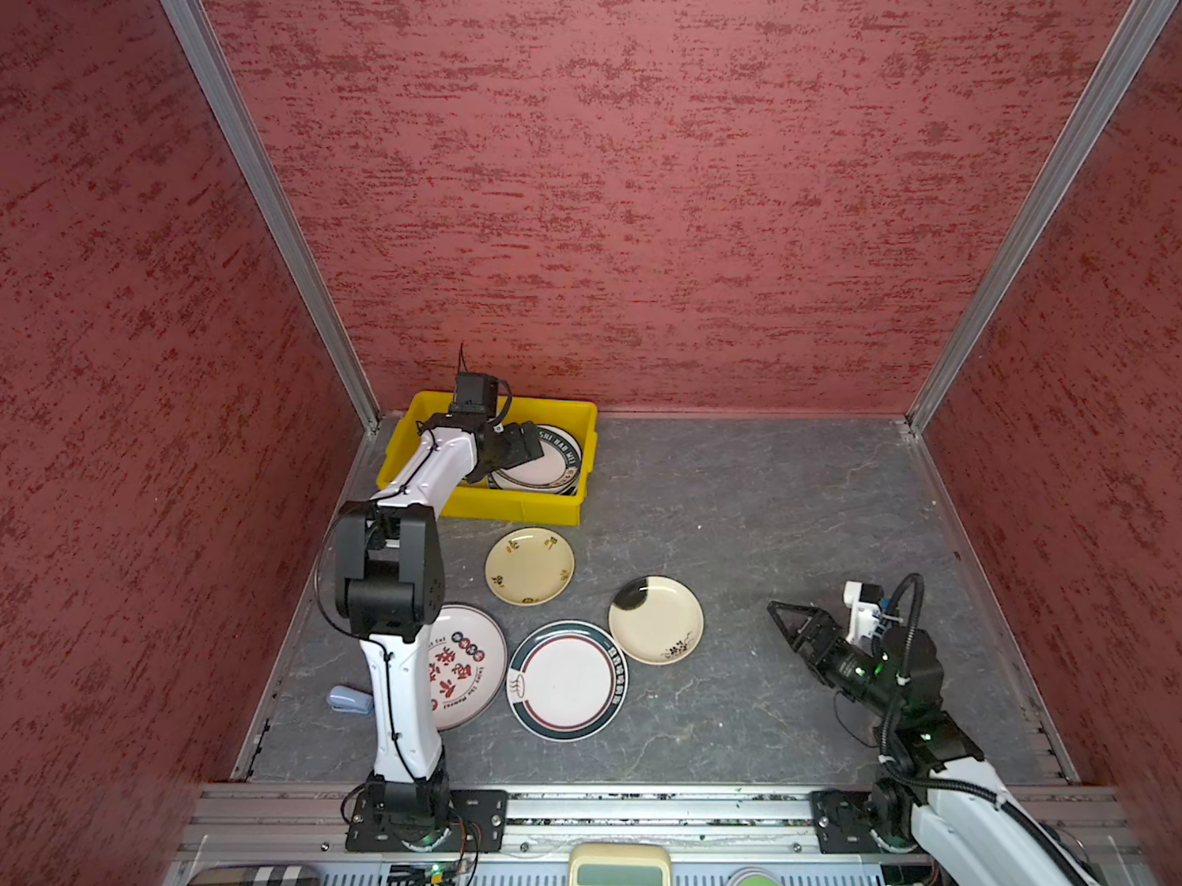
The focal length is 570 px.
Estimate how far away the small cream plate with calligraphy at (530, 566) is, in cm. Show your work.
Edges: (484, 566), (575, 566)
Actual size: about 15.9 cm
Apparent size = 575 - 484 = 91 px
Depth = focal length * actual size / apparent size = 570 * 15.9 / 91 = 99.6 cm
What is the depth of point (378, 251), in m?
0.992
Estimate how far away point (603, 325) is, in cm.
110.2
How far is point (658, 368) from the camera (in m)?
1.183
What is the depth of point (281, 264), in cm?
96.8
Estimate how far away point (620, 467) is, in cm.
116.5
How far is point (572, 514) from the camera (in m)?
1.031
